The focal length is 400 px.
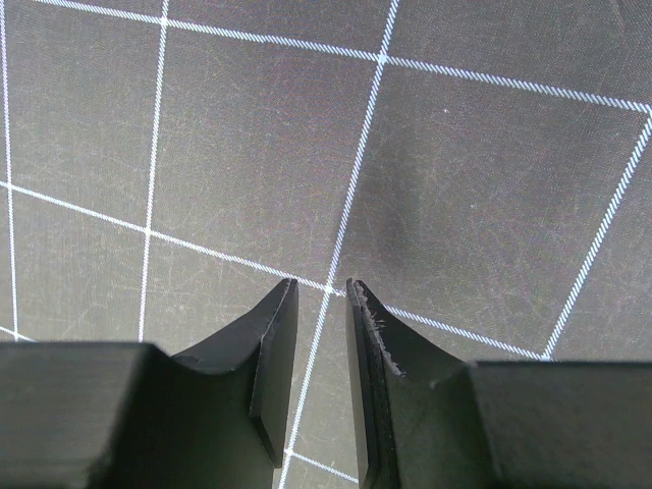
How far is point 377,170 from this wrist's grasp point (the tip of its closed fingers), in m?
0.064

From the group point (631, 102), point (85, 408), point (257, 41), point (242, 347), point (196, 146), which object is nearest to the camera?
point (85, 408)

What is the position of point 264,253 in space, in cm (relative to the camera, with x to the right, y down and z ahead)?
(-3.3, 0.5, 20.7)

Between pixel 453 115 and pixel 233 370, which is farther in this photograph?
pixel 453 115

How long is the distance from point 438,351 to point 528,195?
109 millimetres

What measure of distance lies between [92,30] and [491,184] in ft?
0.698

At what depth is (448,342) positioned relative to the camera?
0.190 m

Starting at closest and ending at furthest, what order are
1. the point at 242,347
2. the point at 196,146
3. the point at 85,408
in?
the point at 85,408, the point at 242,347, the point at 196,146

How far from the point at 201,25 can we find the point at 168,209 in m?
0.094

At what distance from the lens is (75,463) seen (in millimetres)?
28

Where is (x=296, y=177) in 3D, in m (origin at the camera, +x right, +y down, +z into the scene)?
(-0.015, -0.032, 0.192)

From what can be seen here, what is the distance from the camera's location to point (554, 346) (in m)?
0.176

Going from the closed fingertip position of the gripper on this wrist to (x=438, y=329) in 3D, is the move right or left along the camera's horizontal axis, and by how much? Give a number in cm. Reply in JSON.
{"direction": "right", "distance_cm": 5.6}

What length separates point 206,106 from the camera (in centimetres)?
19.6

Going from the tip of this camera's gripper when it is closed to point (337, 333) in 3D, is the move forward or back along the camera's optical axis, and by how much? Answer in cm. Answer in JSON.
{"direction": "forward", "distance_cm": 5.7}

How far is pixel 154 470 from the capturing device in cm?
3.7

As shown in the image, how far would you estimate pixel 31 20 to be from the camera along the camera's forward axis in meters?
0.214

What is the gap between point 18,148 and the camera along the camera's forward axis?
9.37 inches

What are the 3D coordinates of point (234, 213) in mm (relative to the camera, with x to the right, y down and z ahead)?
(-48, -16, 206)

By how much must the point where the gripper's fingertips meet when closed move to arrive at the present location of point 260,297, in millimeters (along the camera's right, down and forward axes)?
(-33, 11, 65)

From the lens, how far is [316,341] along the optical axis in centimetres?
21.1

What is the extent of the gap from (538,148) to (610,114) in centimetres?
2.7

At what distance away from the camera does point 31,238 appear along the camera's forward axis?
25.4 centimetres

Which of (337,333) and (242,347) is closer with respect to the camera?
(242,347)

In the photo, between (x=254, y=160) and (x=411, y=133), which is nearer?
(x=411, y=133)

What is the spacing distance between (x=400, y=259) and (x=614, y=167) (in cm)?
9.2

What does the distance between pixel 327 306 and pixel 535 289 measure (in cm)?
9.6
